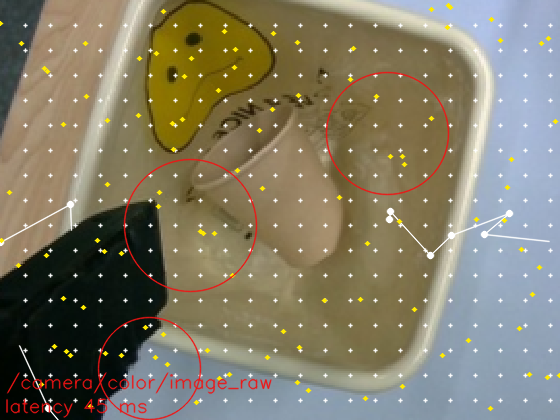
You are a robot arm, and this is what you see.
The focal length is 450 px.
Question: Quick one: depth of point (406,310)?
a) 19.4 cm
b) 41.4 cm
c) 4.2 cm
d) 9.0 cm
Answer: a

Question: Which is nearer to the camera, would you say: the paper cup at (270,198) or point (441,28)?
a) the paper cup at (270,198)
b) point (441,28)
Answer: b

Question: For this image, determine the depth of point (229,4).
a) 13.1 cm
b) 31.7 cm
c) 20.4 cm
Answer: c

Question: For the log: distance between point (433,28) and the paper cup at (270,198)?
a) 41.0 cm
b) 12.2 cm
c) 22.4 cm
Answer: b

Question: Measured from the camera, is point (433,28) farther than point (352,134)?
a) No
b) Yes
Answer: a

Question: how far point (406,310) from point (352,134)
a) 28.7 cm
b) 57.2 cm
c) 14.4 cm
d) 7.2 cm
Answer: c

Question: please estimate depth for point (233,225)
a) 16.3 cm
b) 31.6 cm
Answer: b

